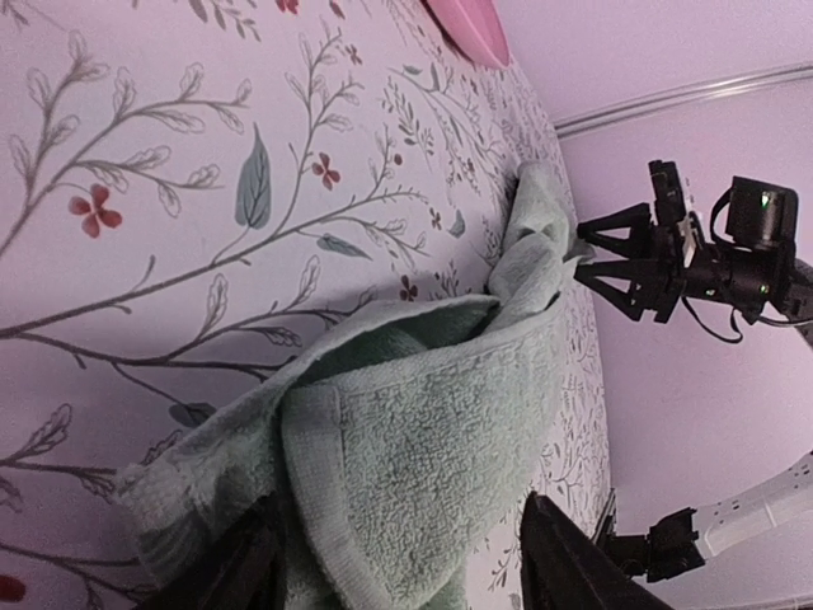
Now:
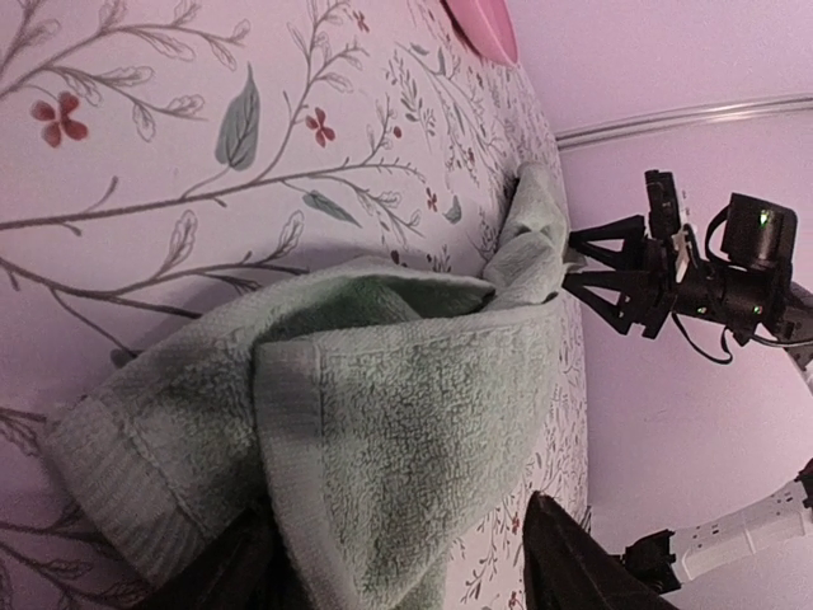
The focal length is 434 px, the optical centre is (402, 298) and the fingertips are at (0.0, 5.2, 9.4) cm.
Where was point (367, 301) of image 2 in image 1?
[379, 343]
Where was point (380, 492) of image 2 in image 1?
[411, 510]
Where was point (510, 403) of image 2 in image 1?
[516, 414]
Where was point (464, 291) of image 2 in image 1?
[468, 309]
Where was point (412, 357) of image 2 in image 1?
[425, 385]
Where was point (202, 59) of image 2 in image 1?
[212, 127]
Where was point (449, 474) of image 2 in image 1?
[469, 486]
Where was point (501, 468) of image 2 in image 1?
[512, 473]
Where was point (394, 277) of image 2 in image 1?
[402, 318]
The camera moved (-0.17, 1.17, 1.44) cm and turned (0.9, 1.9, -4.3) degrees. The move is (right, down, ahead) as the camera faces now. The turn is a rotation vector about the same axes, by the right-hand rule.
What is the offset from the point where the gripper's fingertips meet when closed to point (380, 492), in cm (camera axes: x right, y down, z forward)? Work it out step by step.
Same point in image 1: (411, 510)
Lens distortion: too large to triangulate
Depth ~ 9.4 cm
Right of the camera ~ -0.5 cm
Down from the camera ~ 4.5 cm
Offset = (right, down, depth) - fingertips = (-0.5, 4.5, 9.4) - (0.0, 5.2, 9.4) = (-0.5, -0.7, 0.0) cm
Between the fingers? yes
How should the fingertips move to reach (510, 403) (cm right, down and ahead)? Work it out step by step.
Same point in image 1: (516, 414)
Lens distortion: too large to triangulate
Depth ~ 13.5 cm
Right of the camera ~ 3.5 cm
Down from the camera ~ 3.4 cm
Offset = (right, down, depth) - fingertips = (3.5, 3.4, 13.5) - (0.0, 5.2, 9.4) = (3.5, -1.8, 4.1) cm
Between the fingers? no
